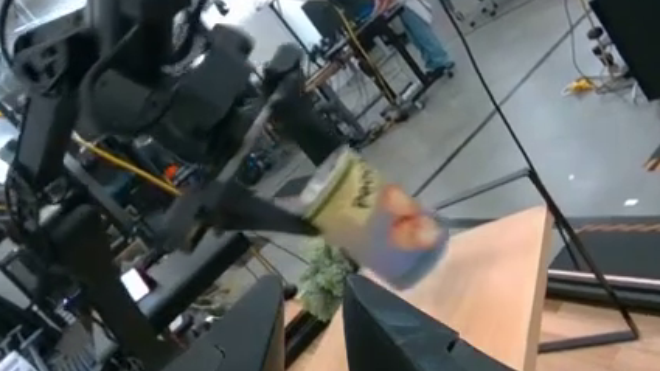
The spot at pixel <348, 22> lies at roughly 432.9 centimetres from the camera.
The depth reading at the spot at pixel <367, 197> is 36.1 centimetres.
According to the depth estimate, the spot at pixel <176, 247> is 33.3 centimetres from the camera.
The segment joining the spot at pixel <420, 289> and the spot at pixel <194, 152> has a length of 21.5 centimetres.
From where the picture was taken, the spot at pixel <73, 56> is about 36.9 centimetres away.
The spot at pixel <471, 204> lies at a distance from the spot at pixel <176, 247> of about 260.7 centimetres.
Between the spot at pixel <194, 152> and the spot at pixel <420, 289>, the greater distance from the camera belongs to the spot at pixel <420, 289>.
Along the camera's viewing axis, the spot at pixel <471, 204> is 279.7 centimetres out.
